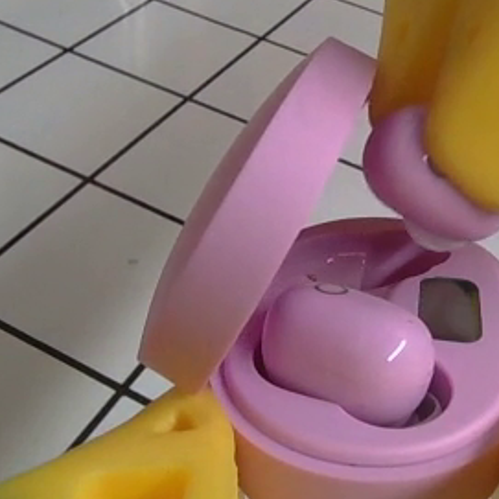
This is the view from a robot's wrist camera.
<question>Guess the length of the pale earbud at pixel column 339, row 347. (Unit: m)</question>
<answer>0.020 meters</answer>
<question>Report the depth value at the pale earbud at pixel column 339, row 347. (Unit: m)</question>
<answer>0.079 meters</answer>
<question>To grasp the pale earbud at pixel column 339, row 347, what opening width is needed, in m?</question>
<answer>0.013 meters</answer>
